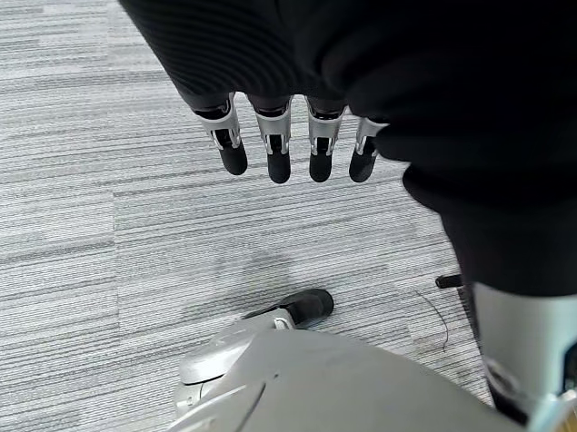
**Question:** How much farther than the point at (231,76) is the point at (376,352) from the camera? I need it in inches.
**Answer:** 1.3 inches

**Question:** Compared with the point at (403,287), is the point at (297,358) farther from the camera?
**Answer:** nope

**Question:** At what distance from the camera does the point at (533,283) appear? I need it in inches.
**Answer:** 2.3 inches

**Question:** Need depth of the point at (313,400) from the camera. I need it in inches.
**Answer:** 3.9 inches

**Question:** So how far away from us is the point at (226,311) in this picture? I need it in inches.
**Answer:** 21.1 inches

